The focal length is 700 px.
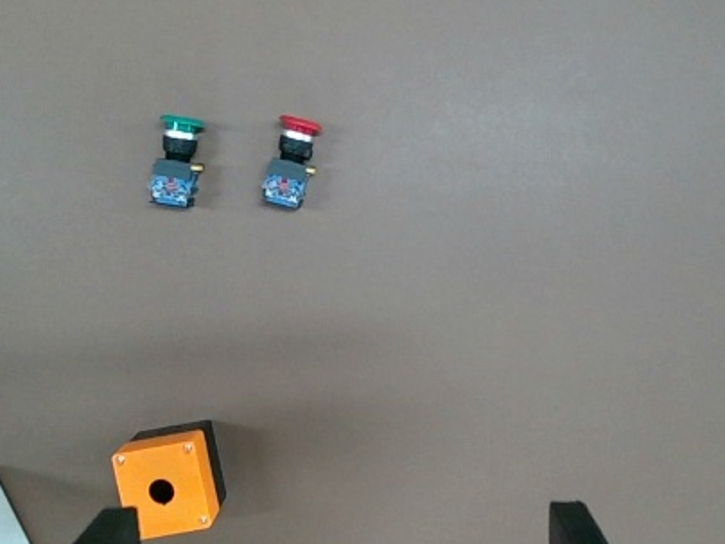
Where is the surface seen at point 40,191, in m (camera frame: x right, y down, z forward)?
(-0.293, -0.074, 0.641)

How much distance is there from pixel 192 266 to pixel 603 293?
0.379m

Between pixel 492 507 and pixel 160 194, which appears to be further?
pixel 492 507

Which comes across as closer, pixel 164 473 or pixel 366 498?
pixel 164 473

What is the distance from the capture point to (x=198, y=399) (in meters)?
0.655

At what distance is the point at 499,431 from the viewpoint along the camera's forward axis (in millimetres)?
649

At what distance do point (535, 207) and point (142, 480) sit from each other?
419 millimetres

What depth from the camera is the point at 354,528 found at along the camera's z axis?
0.662m

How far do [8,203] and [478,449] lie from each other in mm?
489

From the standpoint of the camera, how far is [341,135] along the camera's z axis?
628 millimetres

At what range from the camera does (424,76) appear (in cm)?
62.1

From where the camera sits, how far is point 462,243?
2.079ft

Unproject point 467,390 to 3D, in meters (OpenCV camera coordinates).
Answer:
(0.098, 0.110, 0.646)

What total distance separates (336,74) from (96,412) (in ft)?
1.258

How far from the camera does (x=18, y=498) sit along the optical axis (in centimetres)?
66.9

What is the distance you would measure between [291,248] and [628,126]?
1.072ft

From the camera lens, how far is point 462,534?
2.163 ft

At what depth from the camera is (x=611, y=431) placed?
64.6 centimetres

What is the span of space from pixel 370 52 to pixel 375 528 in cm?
44.2

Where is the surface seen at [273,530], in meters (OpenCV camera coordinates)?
(-0.084, 0.245, 0.664)
